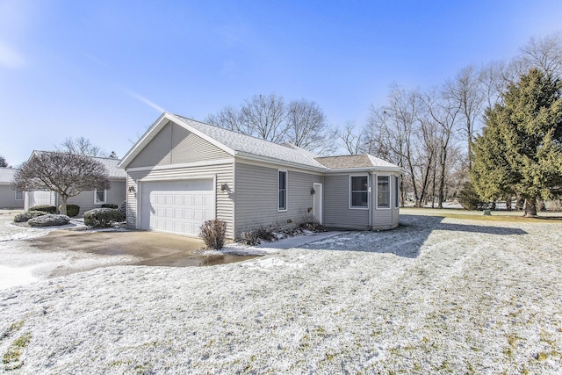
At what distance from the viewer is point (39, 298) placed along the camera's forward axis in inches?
163

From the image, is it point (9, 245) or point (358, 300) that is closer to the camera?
point (358, 300)

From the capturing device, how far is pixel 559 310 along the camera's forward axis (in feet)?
13.0

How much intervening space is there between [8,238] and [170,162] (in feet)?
19.6

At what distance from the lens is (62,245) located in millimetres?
8438

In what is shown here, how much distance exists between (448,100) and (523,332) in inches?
1262

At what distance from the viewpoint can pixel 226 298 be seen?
424 centimetres

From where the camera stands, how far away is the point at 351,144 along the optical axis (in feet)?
116

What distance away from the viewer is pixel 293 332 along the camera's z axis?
3.23 m

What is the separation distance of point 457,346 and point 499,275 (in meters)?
3.64

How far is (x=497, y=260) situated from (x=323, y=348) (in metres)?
6.32

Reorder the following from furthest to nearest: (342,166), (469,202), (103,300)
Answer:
(469,202) → (342,166) → (103,300)

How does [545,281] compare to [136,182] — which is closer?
[545,281]

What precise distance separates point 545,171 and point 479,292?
15107 millimetres

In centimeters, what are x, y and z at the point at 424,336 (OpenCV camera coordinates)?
(165, 172, 317)

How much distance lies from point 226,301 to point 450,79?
33546 millimetres

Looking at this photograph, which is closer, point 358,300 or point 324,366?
point 324,366

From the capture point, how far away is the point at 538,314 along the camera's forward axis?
150 inches

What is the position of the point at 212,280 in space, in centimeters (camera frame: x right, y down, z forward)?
(-128, 172, 509)

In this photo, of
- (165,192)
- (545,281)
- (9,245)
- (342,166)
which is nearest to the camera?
(545,281)

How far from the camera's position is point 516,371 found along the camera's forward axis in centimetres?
260

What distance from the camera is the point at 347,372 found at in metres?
2.52

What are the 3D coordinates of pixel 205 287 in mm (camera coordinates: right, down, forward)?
(-1298, 1711, 4707)
